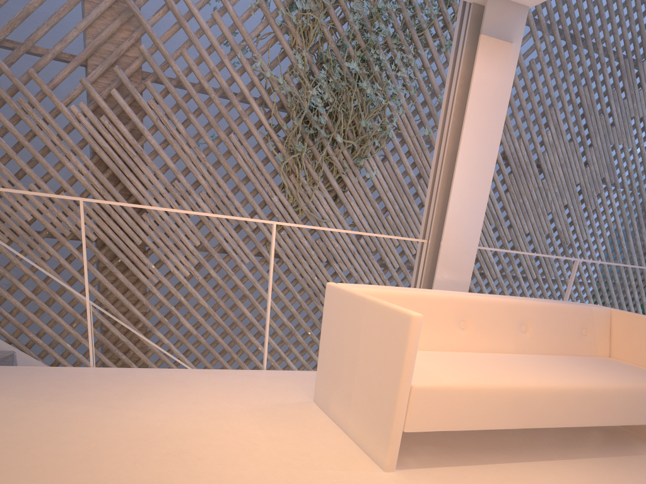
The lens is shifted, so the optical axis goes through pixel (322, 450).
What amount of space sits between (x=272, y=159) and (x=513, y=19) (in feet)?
5.30

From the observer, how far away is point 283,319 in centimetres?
331

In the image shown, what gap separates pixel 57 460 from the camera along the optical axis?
40.8 inches

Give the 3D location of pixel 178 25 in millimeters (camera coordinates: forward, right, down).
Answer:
(2523, -701, -2067)

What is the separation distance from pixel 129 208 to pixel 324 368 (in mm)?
1875

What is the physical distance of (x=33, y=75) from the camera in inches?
91.2

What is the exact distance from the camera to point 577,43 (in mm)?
3470

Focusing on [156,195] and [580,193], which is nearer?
[156,195]

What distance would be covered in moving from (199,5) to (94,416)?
7.98ft

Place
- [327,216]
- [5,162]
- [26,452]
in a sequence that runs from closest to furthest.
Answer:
[26,452] → [5,162] → [327,216]

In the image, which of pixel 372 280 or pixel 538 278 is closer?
pixel 372 280

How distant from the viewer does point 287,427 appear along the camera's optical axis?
1.35 m

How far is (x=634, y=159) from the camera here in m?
4.11

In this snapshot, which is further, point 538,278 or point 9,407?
point 538,278

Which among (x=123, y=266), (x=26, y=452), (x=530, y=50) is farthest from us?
(x=530, y=50)

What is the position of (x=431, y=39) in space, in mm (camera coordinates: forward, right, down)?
(3025, 634, -2398)

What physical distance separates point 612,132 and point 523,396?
154 inches

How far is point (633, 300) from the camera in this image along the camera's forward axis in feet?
16.0

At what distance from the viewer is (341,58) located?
2837 millimetres

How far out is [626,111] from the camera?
3.86 metres

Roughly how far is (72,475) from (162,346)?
3749 millimetres

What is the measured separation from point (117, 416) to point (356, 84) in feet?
9.04

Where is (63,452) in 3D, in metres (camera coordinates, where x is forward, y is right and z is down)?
(1.07, -0.54, 0.00)
